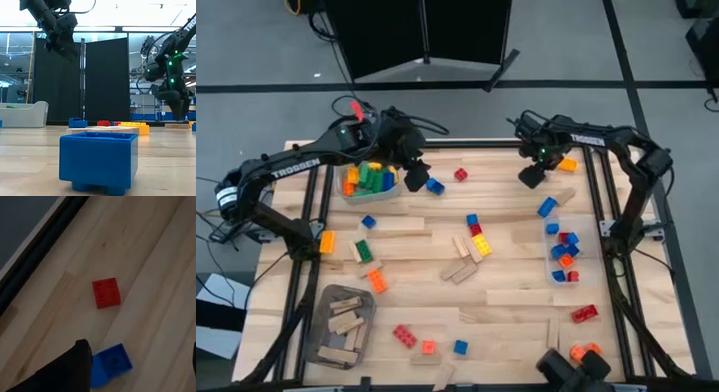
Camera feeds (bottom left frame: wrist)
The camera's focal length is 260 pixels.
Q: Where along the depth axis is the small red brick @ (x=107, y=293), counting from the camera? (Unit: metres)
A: 0.34 m.
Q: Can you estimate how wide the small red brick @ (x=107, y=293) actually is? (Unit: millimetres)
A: I'd estimate 31 mm.
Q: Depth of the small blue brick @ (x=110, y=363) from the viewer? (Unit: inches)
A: Roughly 12 in from the viewpoint.
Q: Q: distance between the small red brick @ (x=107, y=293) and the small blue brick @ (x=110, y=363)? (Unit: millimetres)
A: It comes to 90 mm.
